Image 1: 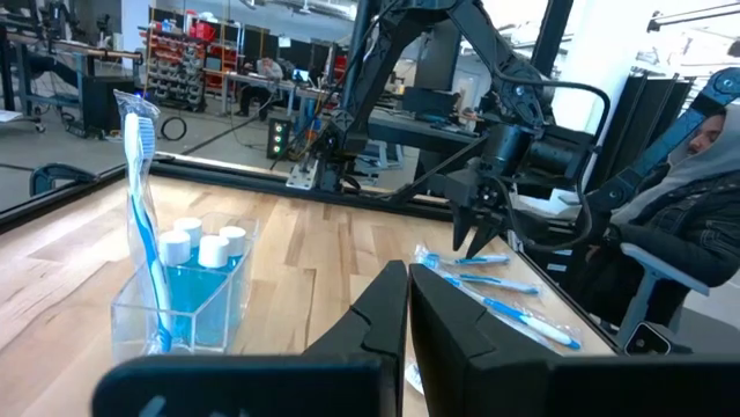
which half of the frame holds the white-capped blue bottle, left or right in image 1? left
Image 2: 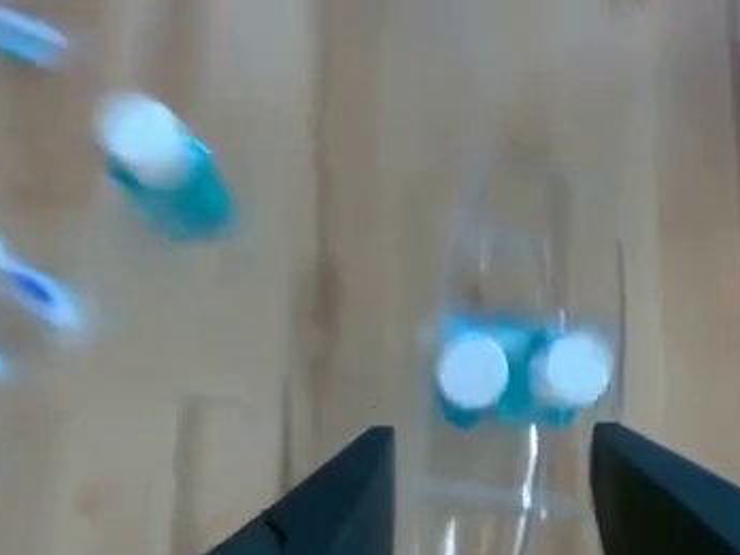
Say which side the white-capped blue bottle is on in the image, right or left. left
